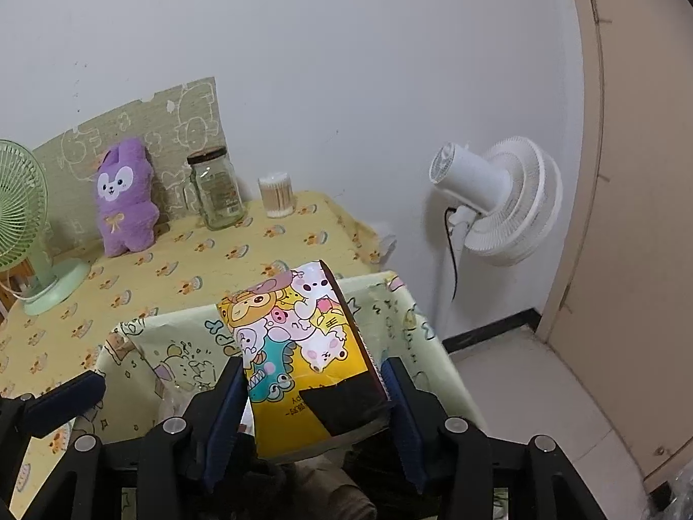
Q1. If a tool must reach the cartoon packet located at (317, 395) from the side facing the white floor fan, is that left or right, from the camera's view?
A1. right

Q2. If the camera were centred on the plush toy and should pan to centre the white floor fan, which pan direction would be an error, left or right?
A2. left

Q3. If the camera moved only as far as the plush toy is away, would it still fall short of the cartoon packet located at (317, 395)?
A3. no

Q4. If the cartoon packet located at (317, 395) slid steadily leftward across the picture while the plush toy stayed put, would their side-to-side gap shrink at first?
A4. yes

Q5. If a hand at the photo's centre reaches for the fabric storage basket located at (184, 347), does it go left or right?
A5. left

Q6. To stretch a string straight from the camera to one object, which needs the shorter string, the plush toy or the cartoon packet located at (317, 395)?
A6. the cartoon packet

